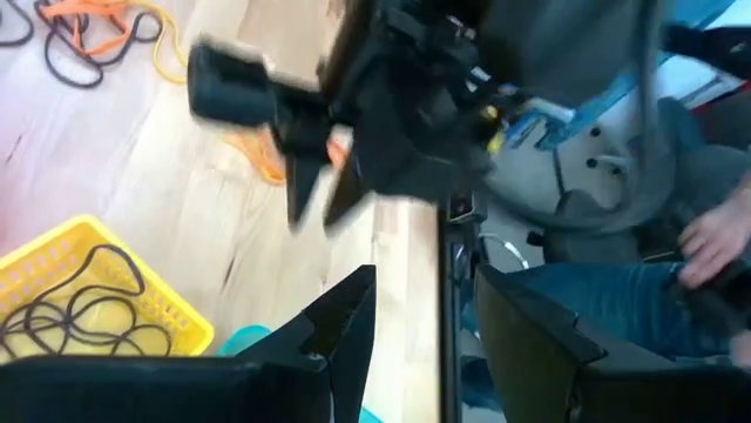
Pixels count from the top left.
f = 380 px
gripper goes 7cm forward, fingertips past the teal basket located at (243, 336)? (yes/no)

no

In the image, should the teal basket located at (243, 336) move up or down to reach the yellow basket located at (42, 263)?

up

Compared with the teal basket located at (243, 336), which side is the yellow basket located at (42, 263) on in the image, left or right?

left

